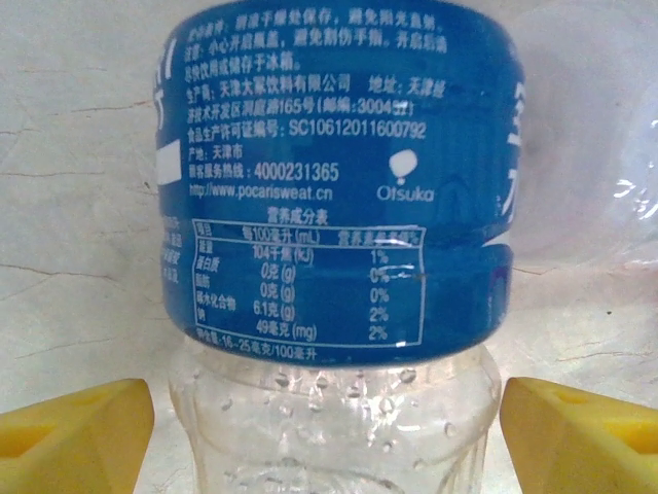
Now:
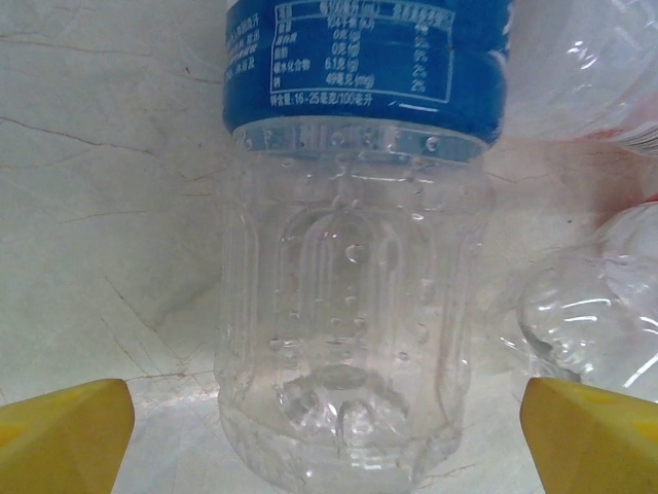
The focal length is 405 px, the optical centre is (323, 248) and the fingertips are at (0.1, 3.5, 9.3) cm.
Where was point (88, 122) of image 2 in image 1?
[42, 252]
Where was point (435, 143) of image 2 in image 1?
[411, 375]
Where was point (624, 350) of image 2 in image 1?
out of view
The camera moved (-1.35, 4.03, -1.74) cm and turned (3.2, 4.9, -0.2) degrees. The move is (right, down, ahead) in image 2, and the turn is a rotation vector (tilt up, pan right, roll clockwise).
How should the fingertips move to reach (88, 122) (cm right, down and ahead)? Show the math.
Match in image 1: (42, 252)
Lens distortion: small
With the camera's turn undone = (42, 252) rotated by (-3.2, -4.9, 0.2) degrees = (-13, 275)
Shift in y = 275 - 122 = 153 px
Pixels from centre = 275 - 248 = 27 px
Depth = (focal length * move down - pixels from centre * move ahead) / shift = (405 * 4.03 - 27 * (-1.74)) / 153 = (1632.15 - (-46.98)) / 153 = 1679.13 / 153 = 11.0 cm
Right of the camera = (x - centre x) * depth / focal length = (88 - 323) * 11.0 / 405 = -6.4 cm
Down from the camera = (y - centre y) * depth / focal length = (122 - 248) * 11.0 / 405 = -3.4 cm
From the fingertips = (right, down, depth) - fingertips = (-6.4, -3.4, 11.0) - (0.1, 3.5, 9.3) = (-6.5, -6.9, 1.7) cm
Would the fingertips close on that exact spot? no
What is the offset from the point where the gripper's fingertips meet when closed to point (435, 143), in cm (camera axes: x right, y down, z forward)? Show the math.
Match in image 1: (411, 375)
Lens distortion: small
With the camera's turn undone = (411, 375) rotated by (-3.2, -4.9, 0.2) degrees = (376, 398)
Shift in y = 398 - 143 = 255 px
Pixels from centre = 398 - 248 = 150 px
Depth = (focal length * move down - pixels from centre * move ahead) / shift = (405 * 4.03 - 150 * (-1.74)) / 255 = (1632.15 - (-261)) / 255 = 1893.15 / 255 = 7.4 cm
Right of the camera = (x - centre x) * depth / focal length = (435 - 323) * 7.4 / 405 = 2.0 cm
Down from the camera = (y - centre y) * depth / focal length = (143 - 248) * 7.4 / 405 = -1.9 cm
From the fingertips = (right, down, depth) - fingertips = (2.0, -1.9, 7.4) - (0.1, 3.5, 9.3) = (1.9, -5.4, -1.9) cm
Would the fingertips close on that exact spot? no
